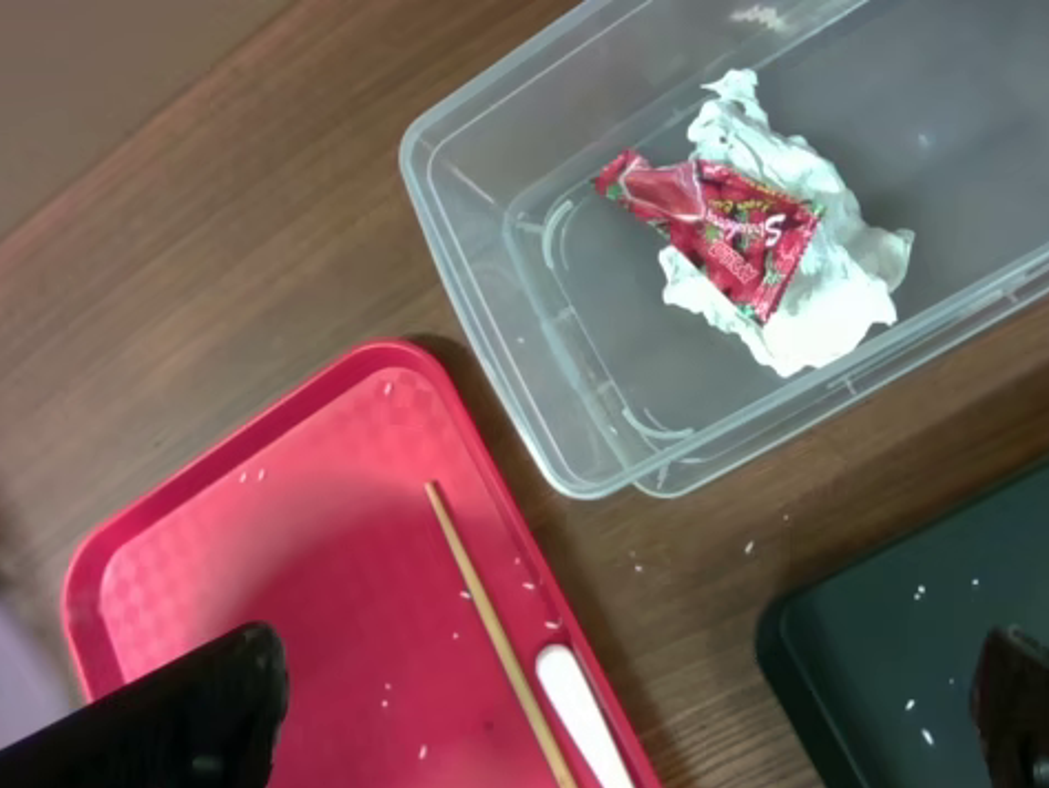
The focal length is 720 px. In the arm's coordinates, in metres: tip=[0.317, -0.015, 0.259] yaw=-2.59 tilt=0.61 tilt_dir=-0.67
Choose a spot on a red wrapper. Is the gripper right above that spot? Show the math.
Red wrapper: at (740, 229)
Going straight down, the gripper lands at: (758, 543)
Offset right in the image ≈ -0.001 m
Offset up in the image ≈ 0.143 m
Image right, in the arm's axes = (cos(yaw), sin(yaw)) = (cos(-2.59), sin(-2.59)) = (-0.852, -0.524)
Image up, in the arm's axes = (-sin(yaw), cos(yaw)) = (0.524, -0.852)
Move = offset right × image right + offset up × image up = -0.001 × (-0.852, -0.524) + 0.143 × (0.524, -0.852) = (0.076, -0.121) m
New position = tip + move = (0.317, -0.015) + (0.076, -0.121) = (0.393, -0.136) m
Distance to move = √(0.076² + (-0.121)²) = 0.143 m
Lined up (within 0.02 m)? 0.143 ≥ 0.02, so no
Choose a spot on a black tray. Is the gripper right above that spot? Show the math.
Black tray: at (868, 649)
Going straight down, the gripper lands at: (758, 543)
Offset right in the image ≈ 0.049 m
Offset up in the image ≈ -0.048 m
Image right, in the arm's axes = (cos(yaw), sin(yaw)) = (cos(-2.59), sin(-2.59)) = (-0.852, -0.524)
Image up, in the arm's axes = (-sin(yaw), cos(yaw)) = (0.524, -0.852)
Move = offset right × image right + offset up × image up = 0.049 × (-0.852, -0.524) + (-0.048) × (0.524, -0.852) = (-0.067, 0.015) m
New position = tip + move = (0.317, -0.015) + (-0.067, 0.015) = (0.250, 0.000) m
Distance to move = √((-0.067)² + 0.015²) = 0.069 m
Lined up (within 0.02 m)? 0.069 ≥ 0.02, so no
